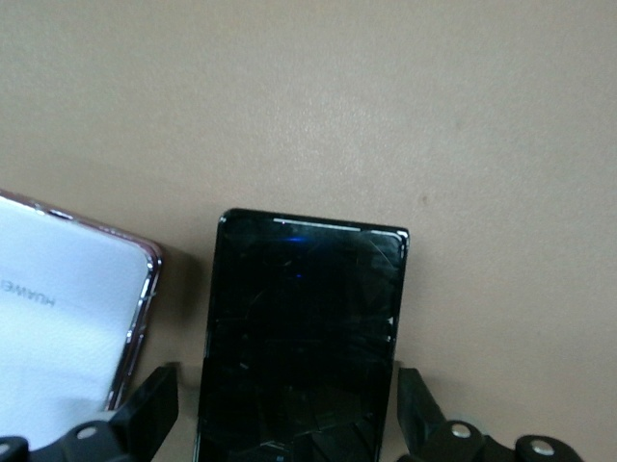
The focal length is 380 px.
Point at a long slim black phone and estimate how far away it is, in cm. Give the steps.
Pixel: (307, 289)
Edges: (208, 334), (393, 354)
Size in the image = sqrt((393 - 208)**2 + (354 - 334)**2) = 186 px
Physical size ~ 6.7 cm
Distance from the camera = focal length * physical size / size in the image = 380 * 6.7 / 186 = 13.7 cm
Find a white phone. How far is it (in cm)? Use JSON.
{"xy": [78, 278], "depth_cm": 12.9}
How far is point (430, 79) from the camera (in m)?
0.142
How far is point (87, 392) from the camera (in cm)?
13.3
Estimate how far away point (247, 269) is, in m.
0.132
